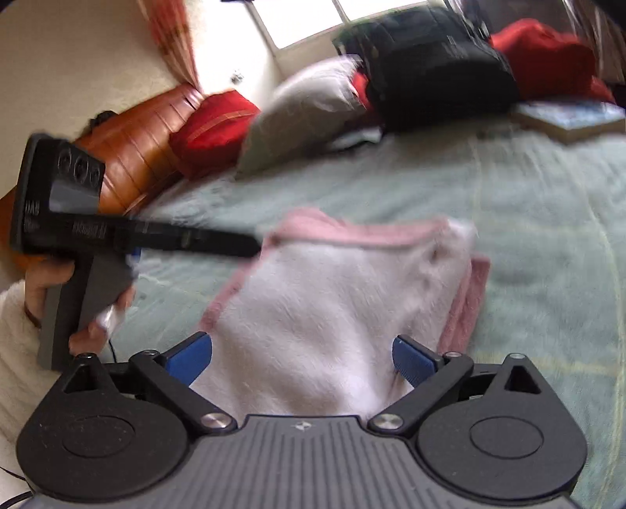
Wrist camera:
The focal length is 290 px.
depth from camera for the point at (171, 143)
Tell me briefly.
=> Maybe 1.254m.
depth from camera for the point at (334, 113)
Tell me briefly.
=> Maybe 0.684m.
depth from camera for the point at (78, 276)
Tell me briefly.
=> Maybe 0.165m.
depth from camera for the point at (503, 276)
Tell me briefly.
=> Maybe 0.208m.
